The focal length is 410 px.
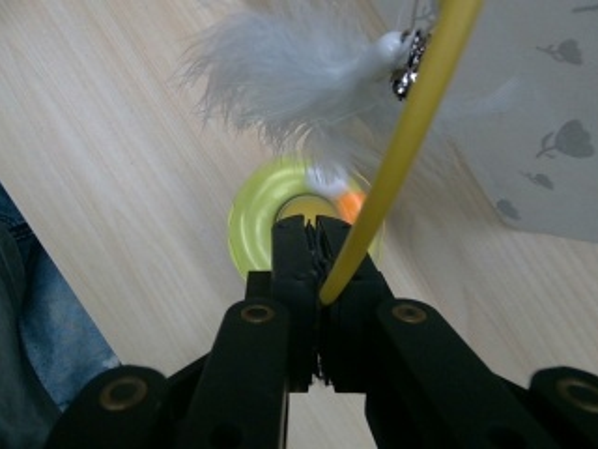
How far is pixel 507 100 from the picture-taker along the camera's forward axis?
21.9 centimetres

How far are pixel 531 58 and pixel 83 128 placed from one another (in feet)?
0.962

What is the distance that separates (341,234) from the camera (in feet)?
0.368

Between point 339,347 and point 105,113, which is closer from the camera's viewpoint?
point 339,347

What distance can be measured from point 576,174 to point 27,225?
0.413m

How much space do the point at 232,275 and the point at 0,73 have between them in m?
0.237

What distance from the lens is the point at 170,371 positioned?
31.5 cm

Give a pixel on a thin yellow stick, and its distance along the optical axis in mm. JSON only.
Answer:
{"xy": [412, 141], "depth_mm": 59}

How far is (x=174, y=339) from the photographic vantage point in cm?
31.3

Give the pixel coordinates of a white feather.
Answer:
[290,70]

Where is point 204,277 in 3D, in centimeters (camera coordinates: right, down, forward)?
(-7.3, 4.1, 31.1)

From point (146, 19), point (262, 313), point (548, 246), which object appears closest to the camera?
point (262, 313)

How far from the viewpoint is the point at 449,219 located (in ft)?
1.033

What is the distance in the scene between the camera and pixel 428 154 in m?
0.311

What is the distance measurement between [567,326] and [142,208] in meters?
0.338

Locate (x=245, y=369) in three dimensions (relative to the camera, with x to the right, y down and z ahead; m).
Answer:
(-0.008, 0.021, 0.059)

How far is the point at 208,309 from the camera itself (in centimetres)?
31.3

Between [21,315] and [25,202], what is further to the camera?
[21,315]

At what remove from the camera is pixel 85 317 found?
0.349m
